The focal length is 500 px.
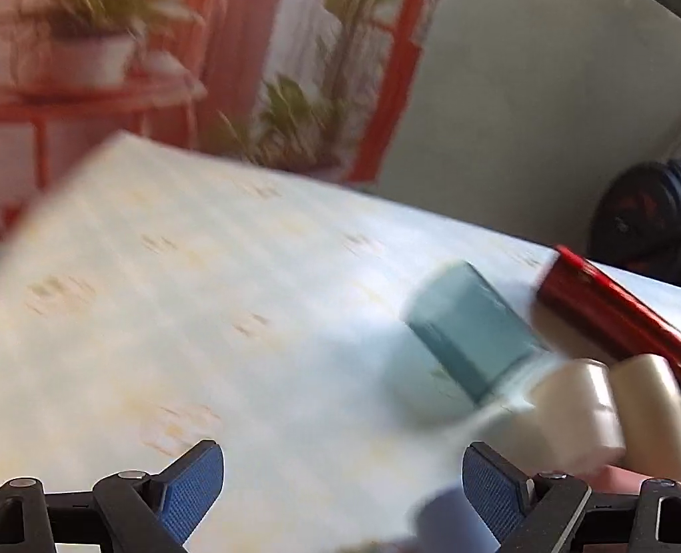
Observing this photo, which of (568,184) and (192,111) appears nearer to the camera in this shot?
(192,111)

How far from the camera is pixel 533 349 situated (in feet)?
1.020

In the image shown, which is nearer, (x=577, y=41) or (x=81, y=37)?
(x=81, y=37)

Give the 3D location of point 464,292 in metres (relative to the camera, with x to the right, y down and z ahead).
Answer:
(0.086, 0.010, 0.342)

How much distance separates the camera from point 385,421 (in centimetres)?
30.9

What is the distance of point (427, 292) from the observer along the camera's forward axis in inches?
13.75

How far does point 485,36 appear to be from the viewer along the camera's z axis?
1221 mm

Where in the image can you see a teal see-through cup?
[466, 331]

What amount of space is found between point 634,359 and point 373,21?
82.8 cm

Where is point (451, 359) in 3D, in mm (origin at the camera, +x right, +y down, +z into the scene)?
(77, 57, 338)

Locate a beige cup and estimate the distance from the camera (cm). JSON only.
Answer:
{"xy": [656, 407], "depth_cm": 30.7}

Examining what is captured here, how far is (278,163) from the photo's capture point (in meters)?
1.021

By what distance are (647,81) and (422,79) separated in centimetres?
73.0

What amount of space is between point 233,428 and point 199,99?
28.12 inches

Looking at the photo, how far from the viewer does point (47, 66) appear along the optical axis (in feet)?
2.015

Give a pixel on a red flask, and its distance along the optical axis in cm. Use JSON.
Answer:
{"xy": [616, 312], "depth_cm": 41.8}

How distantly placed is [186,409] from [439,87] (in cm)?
126.0

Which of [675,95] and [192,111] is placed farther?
[675,95]

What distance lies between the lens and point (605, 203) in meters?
1.399

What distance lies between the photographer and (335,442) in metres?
0.285

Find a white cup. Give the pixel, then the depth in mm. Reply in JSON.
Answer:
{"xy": [579, 407], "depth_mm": 297}
